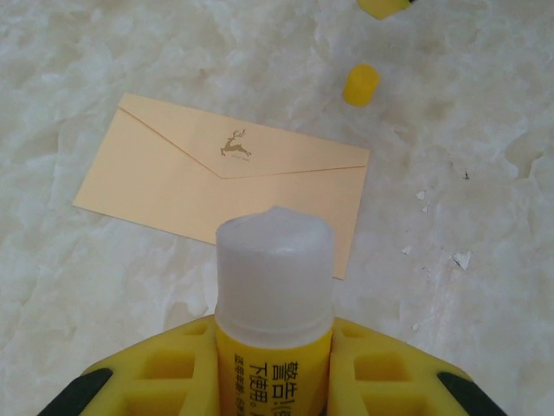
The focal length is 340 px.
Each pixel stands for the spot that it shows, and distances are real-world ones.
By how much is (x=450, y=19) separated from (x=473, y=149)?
142 millimetres

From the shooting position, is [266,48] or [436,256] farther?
[266,48]

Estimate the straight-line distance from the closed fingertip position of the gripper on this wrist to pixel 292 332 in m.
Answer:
0.033

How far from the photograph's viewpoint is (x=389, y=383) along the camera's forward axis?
0.200ft

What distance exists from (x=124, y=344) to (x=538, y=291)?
30.2 centimetres

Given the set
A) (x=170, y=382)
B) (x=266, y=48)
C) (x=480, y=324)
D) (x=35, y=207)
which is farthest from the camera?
(x=266, y=48)

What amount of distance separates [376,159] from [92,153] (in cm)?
23.7

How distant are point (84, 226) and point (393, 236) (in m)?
0.240

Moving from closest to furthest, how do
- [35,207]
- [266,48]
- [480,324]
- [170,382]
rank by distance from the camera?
[170,382] → [480,324] → [35,207] → [266,48]

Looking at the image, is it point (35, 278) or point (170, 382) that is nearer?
point (170, 382)

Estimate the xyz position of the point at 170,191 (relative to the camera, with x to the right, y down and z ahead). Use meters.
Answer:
(-0.081, -0.015, 0.272)

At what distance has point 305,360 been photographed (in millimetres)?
65

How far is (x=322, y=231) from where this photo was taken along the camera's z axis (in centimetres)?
6.4

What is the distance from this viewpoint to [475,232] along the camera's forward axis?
0.262m

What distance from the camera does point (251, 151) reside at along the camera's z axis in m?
0.282

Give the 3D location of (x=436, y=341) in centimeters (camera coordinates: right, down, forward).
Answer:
(11.6, 9.2, 23.7)

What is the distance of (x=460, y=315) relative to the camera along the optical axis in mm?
243

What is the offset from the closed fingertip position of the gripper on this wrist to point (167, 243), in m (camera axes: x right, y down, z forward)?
(-0.080, -0.010, 0.166)

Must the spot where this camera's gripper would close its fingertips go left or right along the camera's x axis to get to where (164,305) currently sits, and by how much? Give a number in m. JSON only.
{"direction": "left", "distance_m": 0.078}

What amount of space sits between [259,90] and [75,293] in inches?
8.70

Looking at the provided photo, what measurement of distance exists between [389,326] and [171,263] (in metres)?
0.165

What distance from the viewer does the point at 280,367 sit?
0.063 meters

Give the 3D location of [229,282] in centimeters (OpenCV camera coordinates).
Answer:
(-0.8, 1.4, 6.4)

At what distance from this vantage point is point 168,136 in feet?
0.942

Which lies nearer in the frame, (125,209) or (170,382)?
(170,382)

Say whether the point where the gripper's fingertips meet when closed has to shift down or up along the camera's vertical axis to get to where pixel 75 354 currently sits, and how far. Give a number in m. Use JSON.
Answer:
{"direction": "down", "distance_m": 0.066}

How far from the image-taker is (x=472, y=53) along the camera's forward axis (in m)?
0.316
